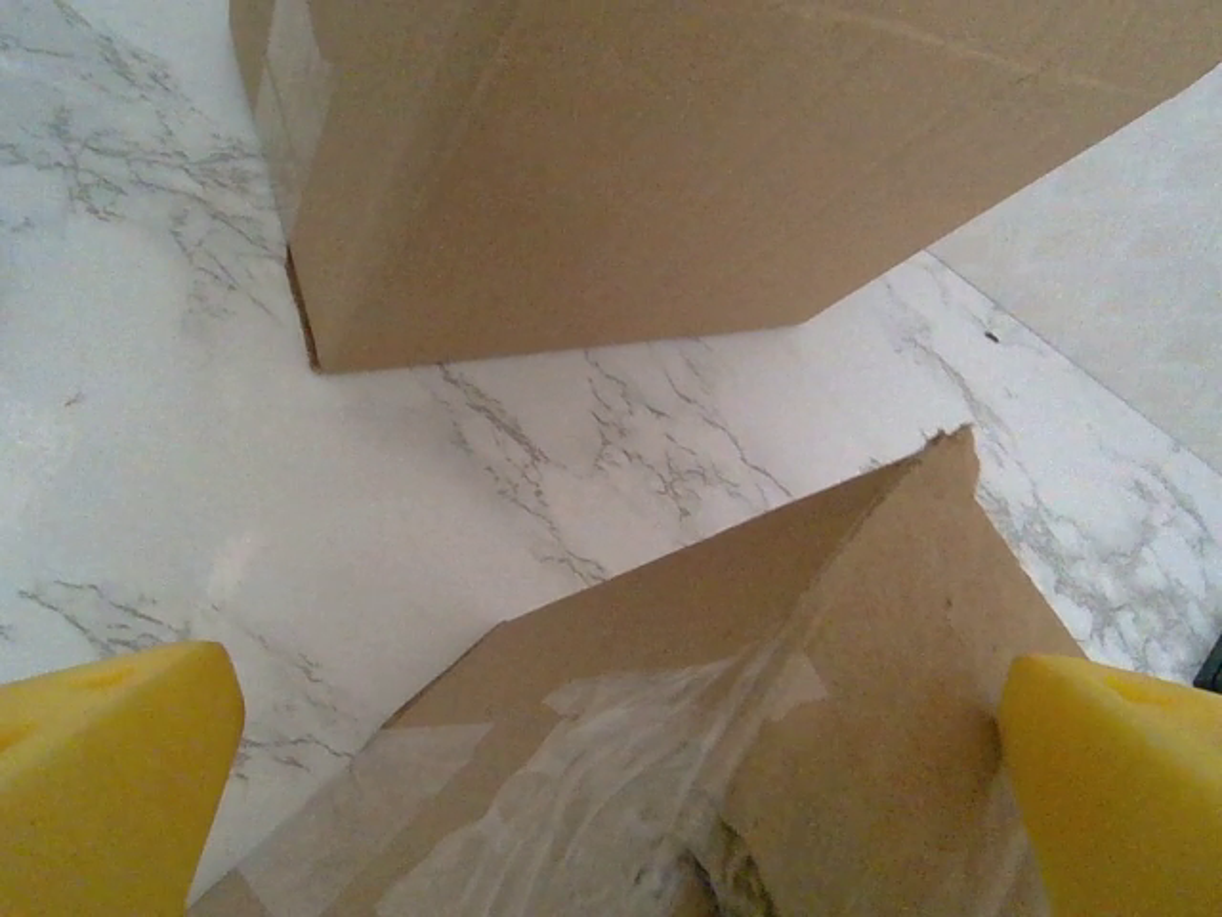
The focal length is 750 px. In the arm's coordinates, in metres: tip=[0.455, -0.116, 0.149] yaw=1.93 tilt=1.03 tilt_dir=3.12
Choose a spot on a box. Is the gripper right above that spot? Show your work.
Box: pixel (510, 176)
Where the gripper would land: (615, 688)
Offset right in the image ≈ -0.009 m
Offset up in the image ≈ 0.105 m
Image right, in the arm's axes = (cos(yaw), sin(yaw)) = (cos(1.93), sin(1.93)) = (-0.352, 0.936)
Image up, in the arm's axes = (-sin(yaw), cos(yaw)) = (-0.936, -0.352)
Move = offset right × image right + offset up × image up = -0.009 × (-0.352, 0.936) + 0.105 × (-0.936, -0.352) = (-0.095, -0.045) m
Target = tip + move = (0.455, -0.116) + (-0.095, -0.045) = (0.360, -0.161) m
Distance to move = √((-0.095)² + (-0.045)²) = 0.105 m
Lined up (within 0.02 m)? 0.105 ≥ 0.02, so no
